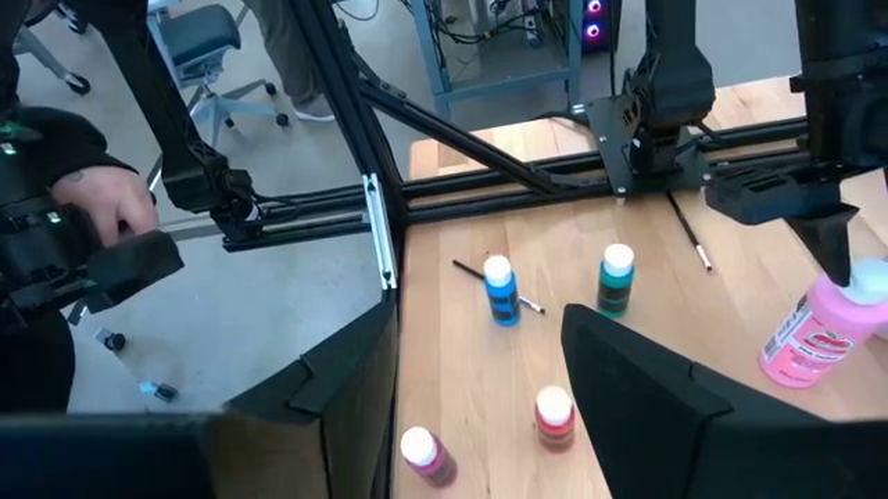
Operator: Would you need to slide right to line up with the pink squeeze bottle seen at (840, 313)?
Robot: Yes.
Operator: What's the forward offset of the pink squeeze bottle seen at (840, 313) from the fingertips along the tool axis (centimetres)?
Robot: Looks like 19.4 centimetres.
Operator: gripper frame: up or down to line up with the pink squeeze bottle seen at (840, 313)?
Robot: The gripper should go down.
